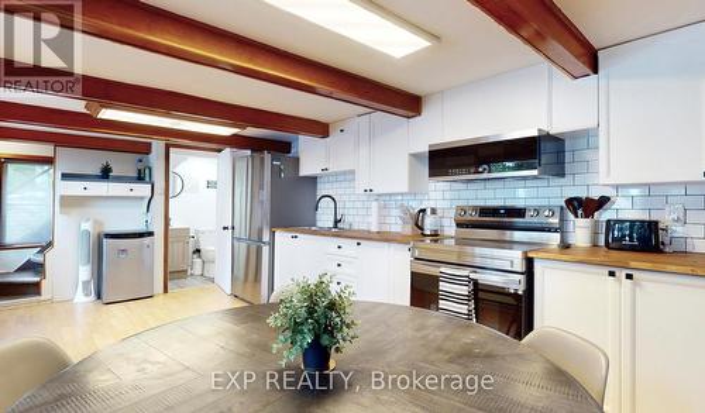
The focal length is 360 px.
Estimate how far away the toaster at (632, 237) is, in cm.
209.0
